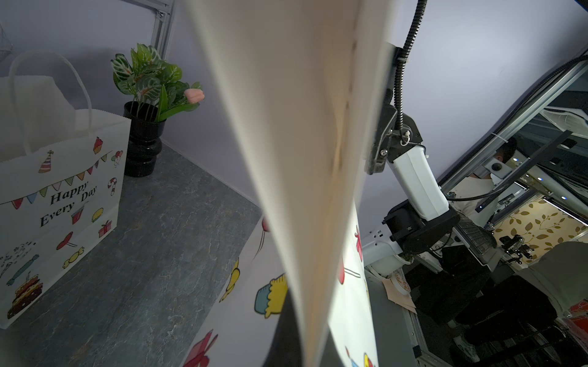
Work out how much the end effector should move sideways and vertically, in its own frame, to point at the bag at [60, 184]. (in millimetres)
left: 324, down: 43
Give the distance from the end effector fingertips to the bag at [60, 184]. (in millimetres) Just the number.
377
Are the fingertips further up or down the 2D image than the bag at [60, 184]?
down
